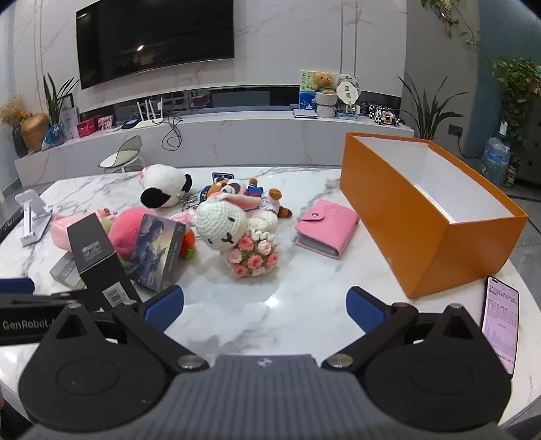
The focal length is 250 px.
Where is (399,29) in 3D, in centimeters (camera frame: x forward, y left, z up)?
(117.6, -93.3, 139.1)

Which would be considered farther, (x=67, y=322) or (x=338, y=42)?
(x=338, y=42)

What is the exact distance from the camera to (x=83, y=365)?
46mm

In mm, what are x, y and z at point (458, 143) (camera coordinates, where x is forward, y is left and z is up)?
(1656, -1688, 739)

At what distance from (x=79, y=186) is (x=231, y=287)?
1.873 ft

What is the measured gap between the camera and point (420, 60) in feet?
4.244

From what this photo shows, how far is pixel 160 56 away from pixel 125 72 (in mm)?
285

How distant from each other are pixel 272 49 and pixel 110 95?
126.4cm

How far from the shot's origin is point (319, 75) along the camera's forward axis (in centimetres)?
140.0

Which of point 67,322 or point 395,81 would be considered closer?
point 67,322

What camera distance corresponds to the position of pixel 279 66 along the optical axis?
1.431 meters

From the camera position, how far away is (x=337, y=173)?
0.560 meters

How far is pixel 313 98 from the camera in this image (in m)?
1.526

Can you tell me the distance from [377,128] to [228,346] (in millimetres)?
1581

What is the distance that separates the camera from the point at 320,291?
0.293 metres

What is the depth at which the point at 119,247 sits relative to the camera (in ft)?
0.981

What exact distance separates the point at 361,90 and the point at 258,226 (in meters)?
1.685

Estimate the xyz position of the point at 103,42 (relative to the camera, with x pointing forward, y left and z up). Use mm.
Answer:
(1143, 1152, 1312)

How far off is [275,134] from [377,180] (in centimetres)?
124.4

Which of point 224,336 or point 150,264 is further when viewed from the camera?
point 150,264

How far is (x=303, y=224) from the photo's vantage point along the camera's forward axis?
1.183 feet

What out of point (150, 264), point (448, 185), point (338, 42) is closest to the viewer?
point (150, 264)

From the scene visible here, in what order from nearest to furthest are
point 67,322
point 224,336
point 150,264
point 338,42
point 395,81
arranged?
point 67,322 < point 224,336 < point 150,264 < point 338,42 < point 395,81
